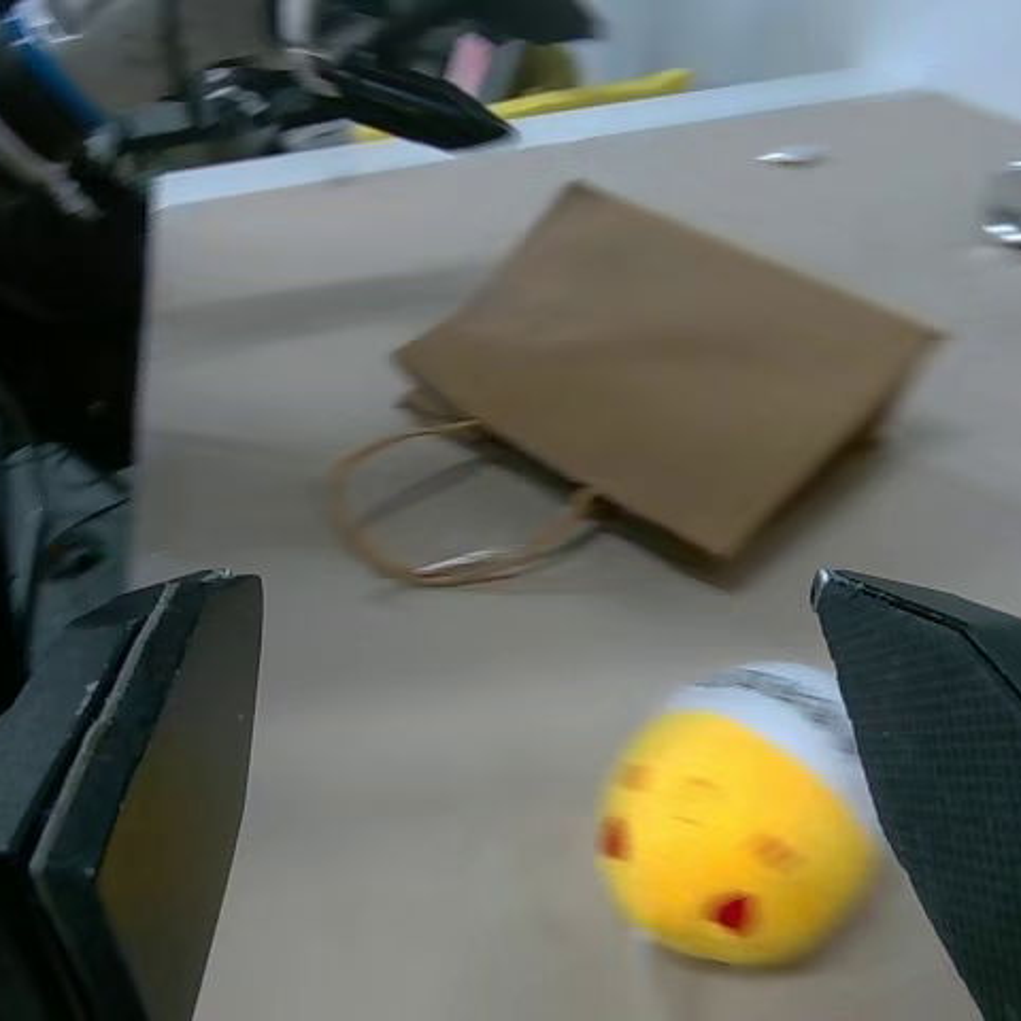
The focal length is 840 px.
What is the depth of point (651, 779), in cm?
20.1
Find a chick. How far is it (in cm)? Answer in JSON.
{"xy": [737, 819], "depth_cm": 18.8}
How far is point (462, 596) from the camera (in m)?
0.325
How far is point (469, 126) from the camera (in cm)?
35.0
